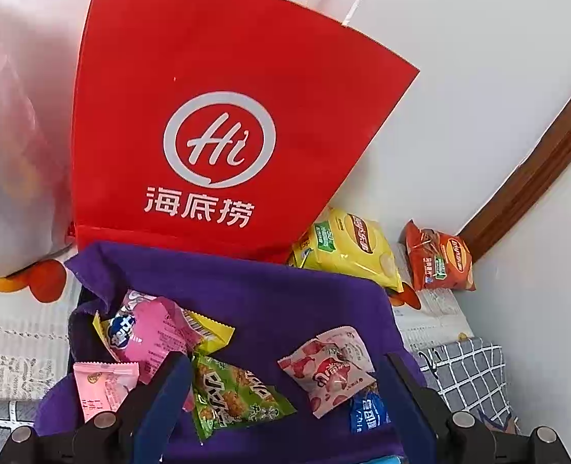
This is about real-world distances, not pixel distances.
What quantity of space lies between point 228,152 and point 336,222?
0.699 feet

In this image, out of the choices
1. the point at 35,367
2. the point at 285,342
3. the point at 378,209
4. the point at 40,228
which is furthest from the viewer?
the point at 378,209

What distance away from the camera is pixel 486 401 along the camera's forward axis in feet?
1.169

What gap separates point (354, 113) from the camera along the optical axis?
0.223m

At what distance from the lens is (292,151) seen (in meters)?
0.241

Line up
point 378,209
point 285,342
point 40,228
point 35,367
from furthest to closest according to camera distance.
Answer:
point 378,209 → point 285,342 → point 40,228 → point 35,367

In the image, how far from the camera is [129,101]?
17.9cm

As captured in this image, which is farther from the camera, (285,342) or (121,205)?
(285,342)

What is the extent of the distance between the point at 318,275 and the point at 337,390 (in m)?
0.133

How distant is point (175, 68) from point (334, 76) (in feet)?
0.347

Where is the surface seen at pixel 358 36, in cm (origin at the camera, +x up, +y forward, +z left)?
(13.3, 17.7, -4.8)

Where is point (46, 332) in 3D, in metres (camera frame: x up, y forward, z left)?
(-0.078, 0.201, 0.204)

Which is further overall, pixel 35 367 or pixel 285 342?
pixel 285 342

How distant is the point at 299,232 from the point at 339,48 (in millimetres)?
178

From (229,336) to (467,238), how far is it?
0.572 metres

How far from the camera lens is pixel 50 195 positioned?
0.225 m

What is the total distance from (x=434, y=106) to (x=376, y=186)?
0.152 meters

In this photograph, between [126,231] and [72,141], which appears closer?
[72,141]

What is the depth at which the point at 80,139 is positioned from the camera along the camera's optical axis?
0.606 ft

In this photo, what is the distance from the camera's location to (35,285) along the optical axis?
0.730ft

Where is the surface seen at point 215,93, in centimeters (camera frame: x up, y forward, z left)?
(9.4, 19.4, 4.6)

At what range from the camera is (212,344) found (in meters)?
0.228

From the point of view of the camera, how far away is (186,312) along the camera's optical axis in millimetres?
243
